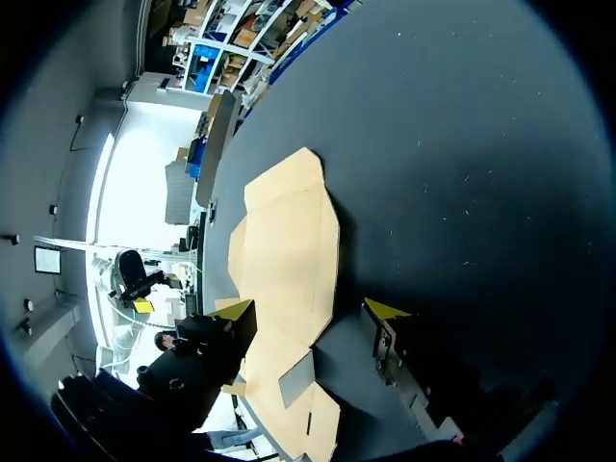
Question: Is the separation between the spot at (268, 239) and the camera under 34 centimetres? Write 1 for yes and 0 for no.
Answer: 1

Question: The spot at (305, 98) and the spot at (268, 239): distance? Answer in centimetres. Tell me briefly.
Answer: Measured in 3D, the distance from the spot at (305, 98) to the spot at (268, 239) is 18.4 centimetres.

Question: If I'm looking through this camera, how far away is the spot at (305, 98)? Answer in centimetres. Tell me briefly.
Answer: The camera sees the spot at (305, 98) at a depth of 21.5 centimetres.

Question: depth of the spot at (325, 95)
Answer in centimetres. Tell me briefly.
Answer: From the lens, the spot at (325, 95) is about 18.1 centimetres away.

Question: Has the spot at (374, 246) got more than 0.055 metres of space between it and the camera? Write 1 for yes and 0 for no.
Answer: 1

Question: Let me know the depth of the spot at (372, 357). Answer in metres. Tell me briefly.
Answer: Seen from the camera, the spot at (372, 357) lies at a depth of 0.108 metres.

